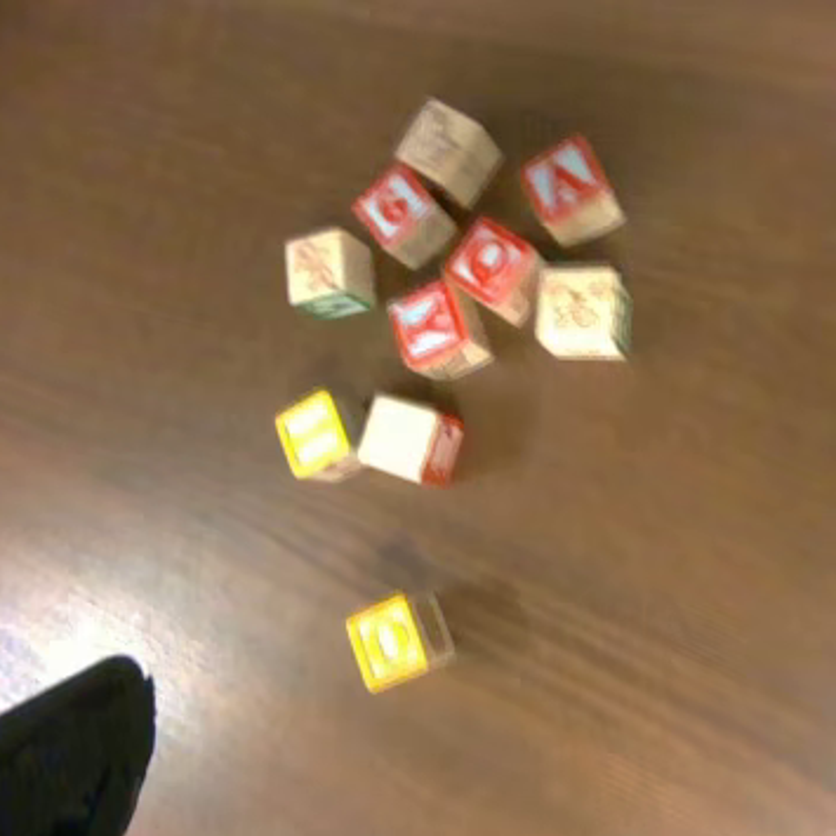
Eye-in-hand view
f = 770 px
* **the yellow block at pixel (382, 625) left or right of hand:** Left.
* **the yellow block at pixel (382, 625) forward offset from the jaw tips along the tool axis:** 18.1 cm.
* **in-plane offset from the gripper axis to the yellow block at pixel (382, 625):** Left 5.5 cm, then down 13.7 cm.
